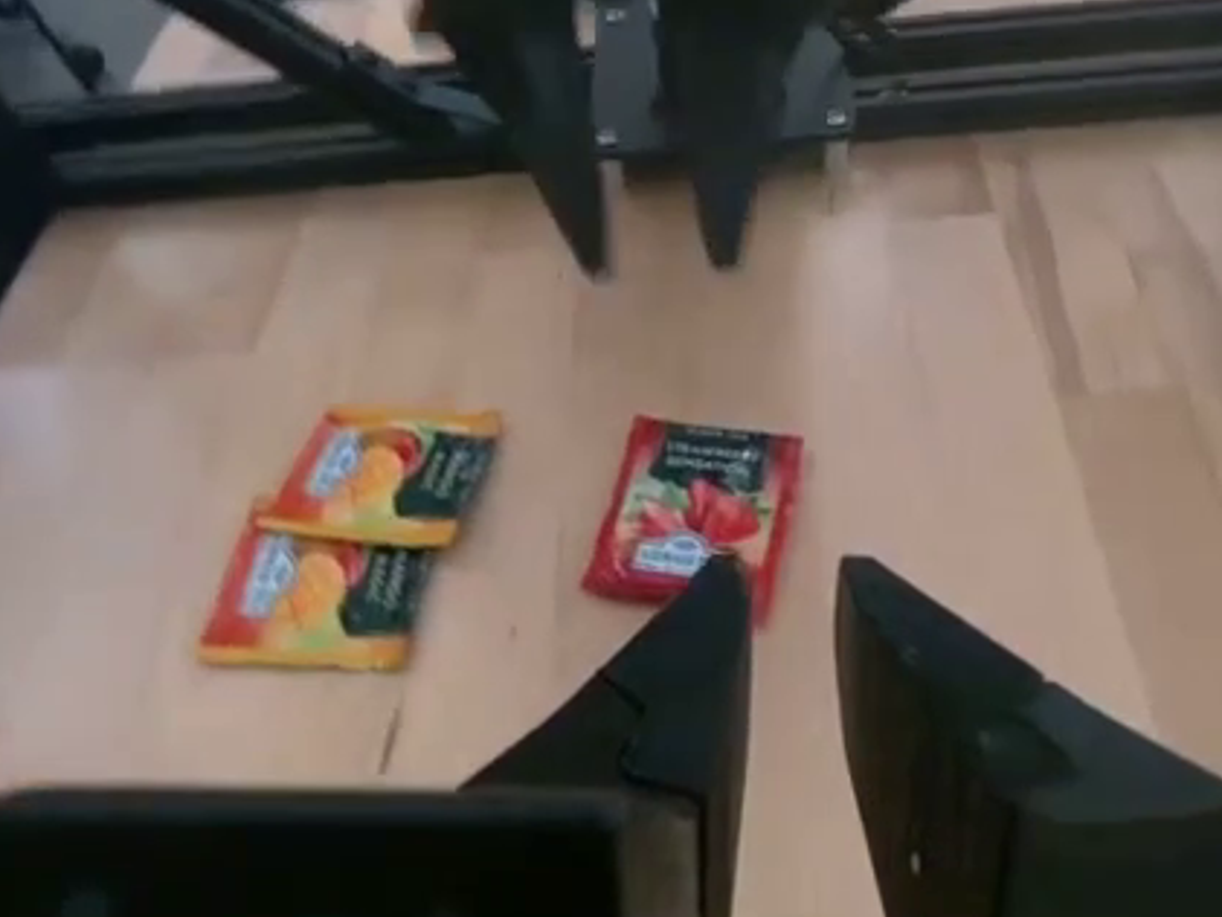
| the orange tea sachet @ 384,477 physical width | 3.0 inches |
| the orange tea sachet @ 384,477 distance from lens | 14.0 inches |
